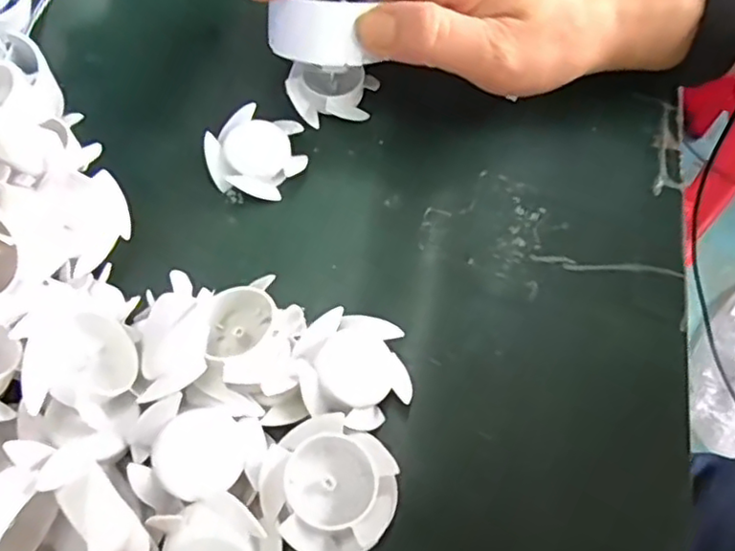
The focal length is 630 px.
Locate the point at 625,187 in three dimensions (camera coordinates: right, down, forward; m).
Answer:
(0.112, -0.038, 0.276)

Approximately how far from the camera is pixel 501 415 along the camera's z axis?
0.751ft

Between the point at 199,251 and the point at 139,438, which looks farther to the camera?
the point at 199,251

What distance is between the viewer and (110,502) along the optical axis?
168mm

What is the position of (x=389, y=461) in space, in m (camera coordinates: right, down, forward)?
(0.007, 0.059, 0.198)

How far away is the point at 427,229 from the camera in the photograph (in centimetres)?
25.8

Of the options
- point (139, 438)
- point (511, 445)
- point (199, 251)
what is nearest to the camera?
point (139, 438)

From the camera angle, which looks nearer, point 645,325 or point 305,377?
point 305,377

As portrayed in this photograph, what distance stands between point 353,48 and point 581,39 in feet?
0.29

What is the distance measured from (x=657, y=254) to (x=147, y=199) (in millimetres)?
212

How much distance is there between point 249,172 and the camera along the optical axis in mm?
257

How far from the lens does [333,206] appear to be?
26.5cm

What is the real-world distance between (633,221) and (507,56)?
0.292 feet

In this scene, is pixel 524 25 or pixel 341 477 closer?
pixel 341 477

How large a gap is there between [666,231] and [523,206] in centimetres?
6.0

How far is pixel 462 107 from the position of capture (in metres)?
0.29

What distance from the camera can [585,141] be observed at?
0.28 m

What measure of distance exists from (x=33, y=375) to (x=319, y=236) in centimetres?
12.0

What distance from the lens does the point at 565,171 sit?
10.91 inches

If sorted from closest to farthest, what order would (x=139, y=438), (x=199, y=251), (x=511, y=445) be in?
(x=139, y=438), (x=511, y=445), (x=199, y=251)

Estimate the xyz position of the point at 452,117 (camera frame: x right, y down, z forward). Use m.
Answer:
(0.038, -0.072, 0.286)

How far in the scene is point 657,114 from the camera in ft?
0.97

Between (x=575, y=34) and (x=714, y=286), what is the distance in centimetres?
104.2
